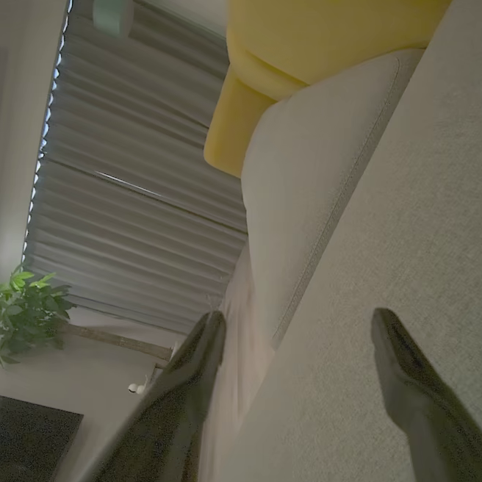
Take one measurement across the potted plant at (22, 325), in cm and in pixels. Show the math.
Real size: about 71.1 cm
Edges: (14, 363), (34, 280)
Size in the image = sqrt((34 - 14)^2 + (363 - 280)^2) = 85 px
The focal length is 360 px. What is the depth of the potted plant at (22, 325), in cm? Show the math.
Depth = focal length * real size / size in the image = 360 * 71.1 / 85 = 301.1 cm
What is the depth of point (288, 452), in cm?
30.7
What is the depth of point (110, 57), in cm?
305.7
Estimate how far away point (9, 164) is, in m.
3.252
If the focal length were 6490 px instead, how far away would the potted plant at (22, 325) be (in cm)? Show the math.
Depth = focal length * real size / size in the image = 6490 * 71.1 / 85 = 5428.7 cm
